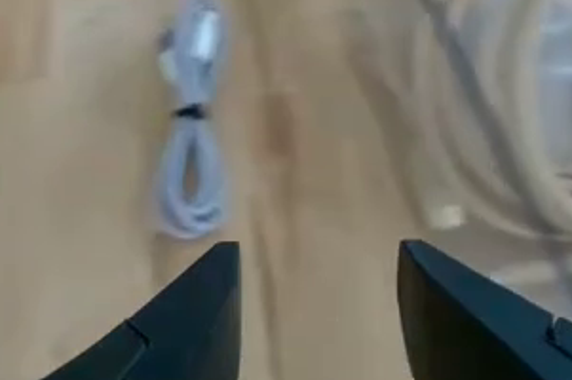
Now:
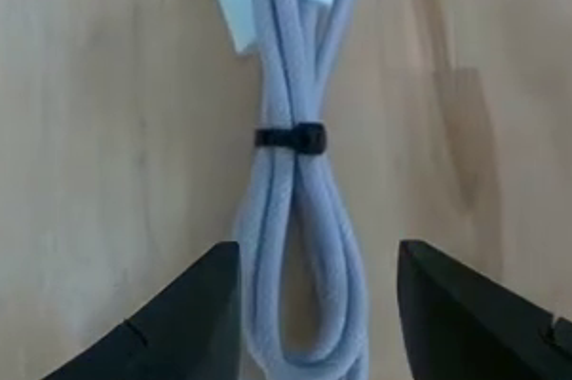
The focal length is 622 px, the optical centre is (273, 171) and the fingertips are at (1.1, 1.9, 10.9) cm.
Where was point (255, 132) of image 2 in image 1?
[171, 113]
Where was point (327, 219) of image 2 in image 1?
[206, 151]
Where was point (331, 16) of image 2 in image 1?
[209, 66]
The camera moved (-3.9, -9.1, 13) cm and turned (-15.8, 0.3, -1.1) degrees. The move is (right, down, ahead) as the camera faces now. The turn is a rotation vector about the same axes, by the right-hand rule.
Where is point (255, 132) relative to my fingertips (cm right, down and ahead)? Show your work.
Match in image 1: (171, 113)
Lens distortion: small
Corrected for the turn = (171, 113) rotated by (15.8, -0.3, 1.1) degrees = (164, -72)
Shift in y = -72 - 132 = -204 px
Pixels from centre = -72 - 171 = -243 px
Depth = (focal length * move down - pixels from centre * move ahead) / shift = (622 * (-9.1) - (-243) * 13) / (-204) = (-5660.2 - (-3159)) / (-204) = -2501.2 / (-204) = 12.3 cm
Right of the camera = (x - centre x) * depth / focal length = (255 - 273) * 12.3 / 622 = -0.4 cm
Down from the camera = (y - centre y) * depth / focal length = (132 - 171) * 12.3 / 622 = -0.8 cm
From the fingertips = (right, down, depth) - fingertips = (-0.4, -0.8, 12.3) - (1.1, 1.9, 10.9) = (-1.5, -2.7, 1.4) cm
Would the fingertips close on that exact spot? no
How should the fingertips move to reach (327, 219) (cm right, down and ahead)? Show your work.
Match in image 1: (206, 151)
Lens distortion: small
Corrected for the turn = (206, 151) rotated by (15.8, -0.3, 1.1) degrees = (201, -28)
Shift in y = -28 - 219 = -247 px
Pixels from centre = -28 - 171 = -199 px
Depth = (focal length * move down - pixels from centre * move ahead) / shift = (622 * (-9.1) - (-199) * 13) / (-247) = (-5660.2 - (-2587)) / (-247) = -3073.2 / (-247) = 12.4 cm
Right of the camera = (x - centre x) * depth / focal length = (327 - 273) * 12.4 / 622 = 1.1 cm
Down from the camera = (y - centre y) * depth / focal length = (219 - 171) * 12.4 / 622 = 1.0 cm
From the fingertips = (right, down, depth) - fingertips = (1.1, 1.0, 12.4) - (1.1, 1.9, 10.9) = (0.0, -0.9, 1.5) cm
Would the fingertips close on that exact spot? no
